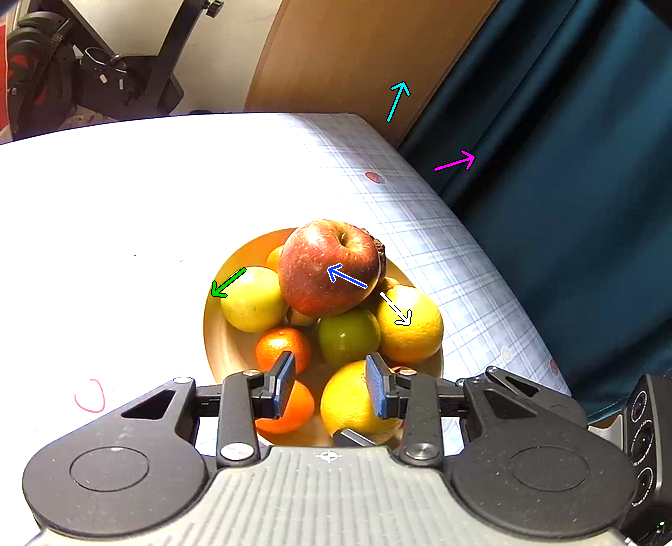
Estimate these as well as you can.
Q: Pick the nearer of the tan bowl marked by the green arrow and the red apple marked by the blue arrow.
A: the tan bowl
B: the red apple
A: B
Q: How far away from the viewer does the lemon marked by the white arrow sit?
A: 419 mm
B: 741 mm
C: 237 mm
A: C
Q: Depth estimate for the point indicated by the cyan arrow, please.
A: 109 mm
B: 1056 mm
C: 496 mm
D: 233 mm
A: C
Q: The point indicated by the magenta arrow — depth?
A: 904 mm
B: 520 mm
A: B
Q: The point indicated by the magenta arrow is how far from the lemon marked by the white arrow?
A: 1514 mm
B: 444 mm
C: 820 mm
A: B
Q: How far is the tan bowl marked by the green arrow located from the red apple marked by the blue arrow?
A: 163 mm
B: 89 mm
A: B
